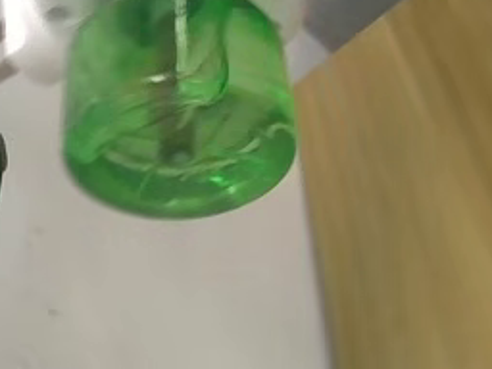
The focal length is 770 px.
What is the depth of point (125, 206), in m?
0.142
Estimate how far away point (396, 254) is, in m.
0.459
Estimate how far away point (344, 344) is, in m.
0.450
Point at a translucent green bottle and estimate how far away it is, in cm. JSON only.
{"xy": [177, 89], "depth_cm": 13.1}
